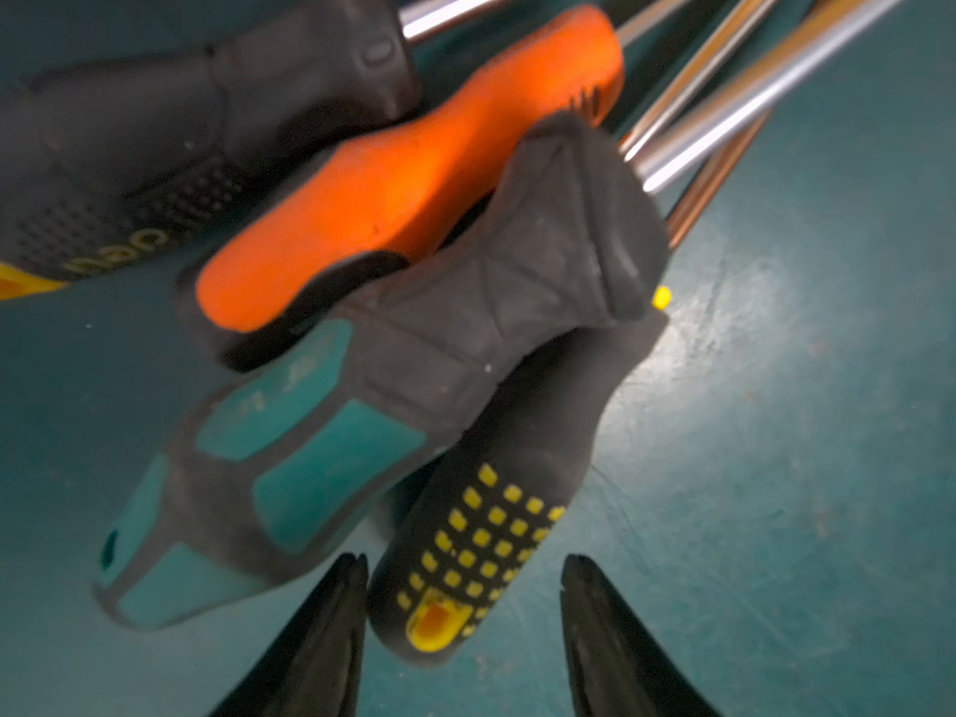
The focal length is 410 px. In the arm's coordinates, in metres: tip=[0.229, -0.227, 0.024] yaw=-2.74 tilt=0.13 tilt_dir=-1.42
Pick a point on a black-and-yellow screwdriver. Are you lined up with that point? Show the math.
Black-and-yellow screwdriver: pixel (100, 167)
Spot straight below the gripper: (466, 528)
Offset right in the picture ~ -0.055 m
Offset up in the picture ~ 0.084 m
Picture right, in the arm's axes = (cos(yaw), sin(yaw)) = (cos(-2.74), sin(-2.74)) = (-0.920, -0.391)
Picture up, in the arm's axes = (-sin(yaw), cos(yaw)) = (0.391, -0.920)
Move = offset right * picture right + offset up * picture up = -0.055 * (-0.920, -0.391) + 0.084 * (0.391, -0.920) = (0.083, -0.056) m
Goal = tip + move = (0.229, -0.227) + (0.083, -0.056) = (0.312, -0.283) m
Distance to move = sqrt(0.083**2 + (-0.056)**2) = 0.100 m
Lined up (within 0.02 m)? 0.100 >= 0.02, so no
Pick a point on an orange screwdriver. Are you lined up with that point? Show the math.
Orange screwdriver: pixel (378, 207)
Spot straight below the gripper: (466, 528)
Offset right in the picture ~ -0.013 m
Offset up in the picture ~ 0.078 m
Picture right, in the arm's axes = (cos(yaw), sin(yaw)) = (cos(-2.74), sin(-2.74)) = (-0.920, -0.391)
Picture up, in the arm's axes = (-sin(yaw), cos(yaw)) = (0.391, -0.920)
Move = offset right * picture right + offset up * picture up = -0.013 * (-0.920, -0.391) + 0.078 * (0.391, -0.920) = (0.042, -0.067) m
Goal = tip + move = (0.229, -0.227) + (0.042, -0.067) = (0.271, -0.294) m
Distance to move = sqrt(0.042**2 + (-0.067)**2) = 0.079 m
Lined up (within 0.02 m)? 0.079 >= 0.02, so no
